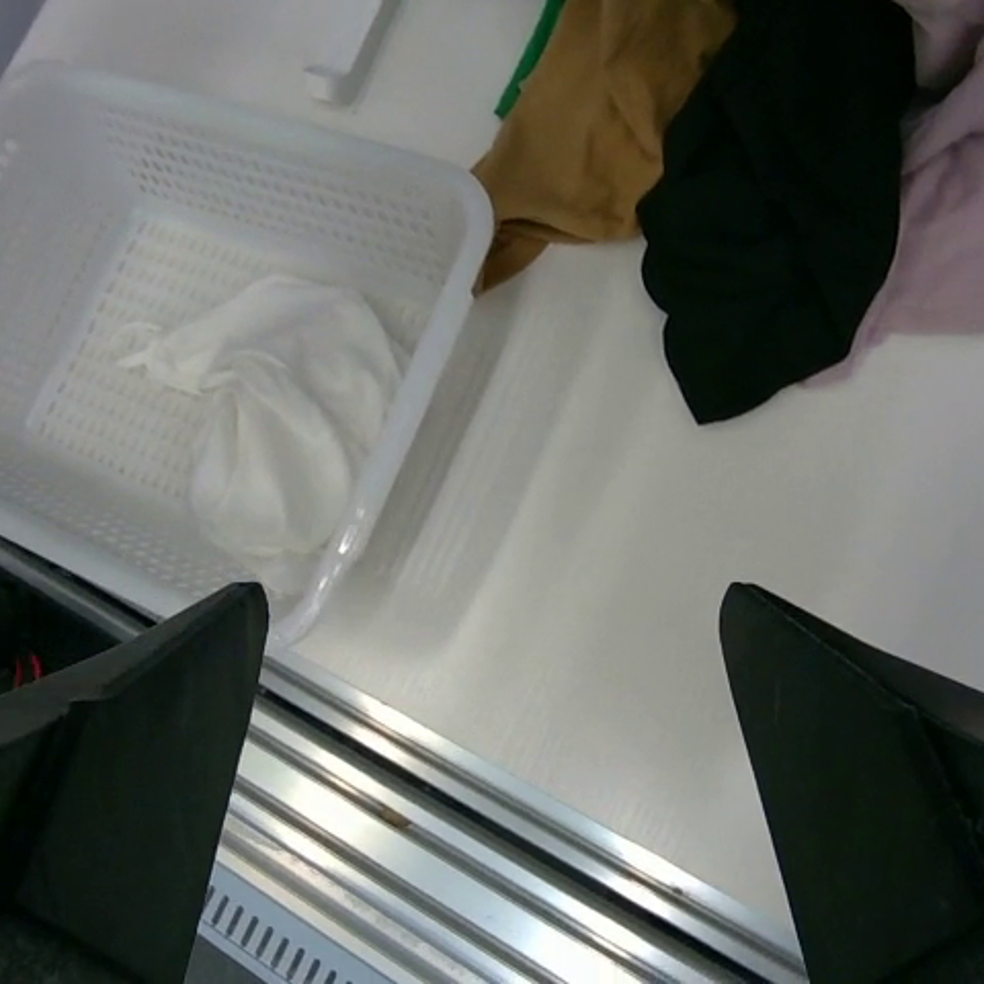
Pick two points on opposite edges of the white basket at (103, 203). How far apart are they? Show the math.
Physical size ≈ 26.5 cm
Edges: (55, 560), (260, 115)
Size in the image = √((260 - 55)² + (560 - 115)²) = 490 px
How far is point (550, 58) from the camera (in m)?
0.485
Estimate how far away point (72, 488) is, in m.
0.532
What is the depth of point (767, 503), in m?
0.439
